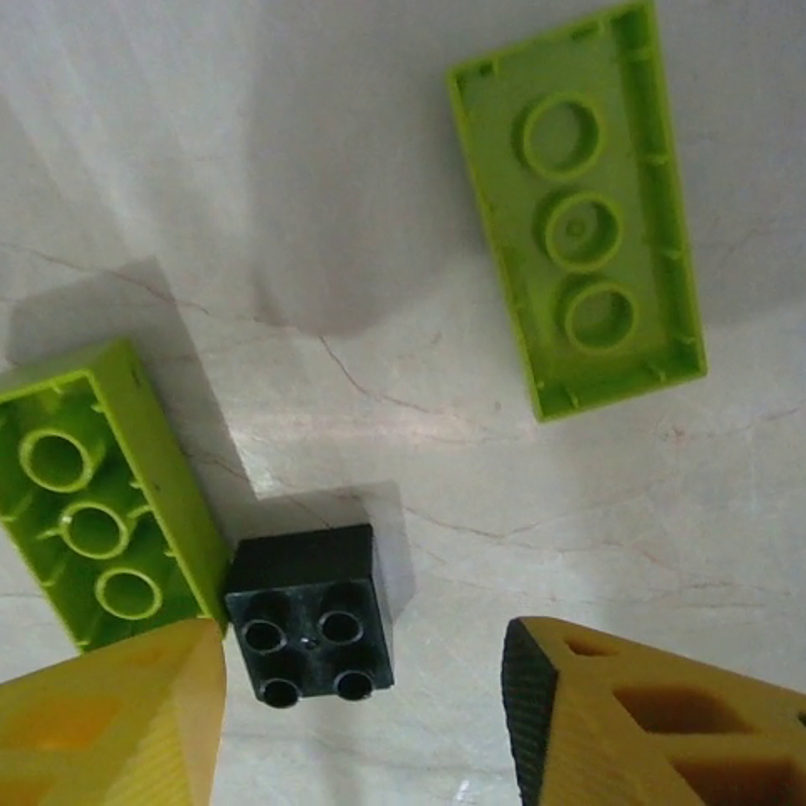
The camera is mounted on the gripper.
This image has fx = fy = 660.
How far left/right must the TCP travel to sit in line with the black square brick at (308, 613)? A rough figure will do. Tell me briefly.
From here, 11 mm left.
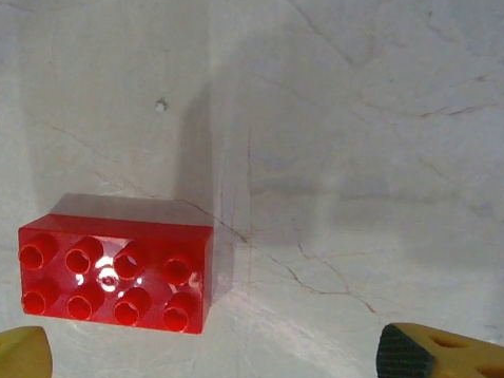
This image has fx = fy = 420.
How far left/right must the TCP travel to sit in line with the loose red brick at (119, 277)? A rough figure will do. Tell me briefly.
From here, 29 mm left.
